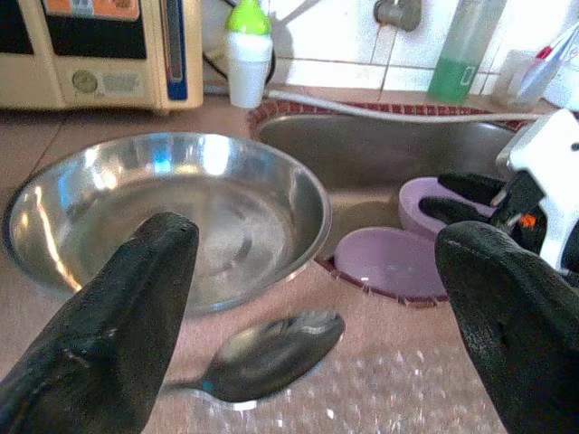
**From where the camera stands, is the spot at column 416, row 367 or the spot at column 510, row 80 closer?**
the spot at column 416, row 367

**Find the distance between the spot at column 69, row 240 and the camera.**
21.6cm

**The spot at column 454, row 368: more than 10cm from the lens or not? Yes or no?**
yes

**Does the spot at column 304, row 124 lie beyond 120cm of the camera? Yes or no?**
no

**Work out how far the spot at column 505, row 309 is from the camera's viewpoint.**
7.2cm

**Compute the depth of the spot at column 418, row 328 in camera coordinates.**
20.8cm

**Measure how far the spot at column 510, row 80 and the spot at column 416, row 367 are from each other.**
56.0cm

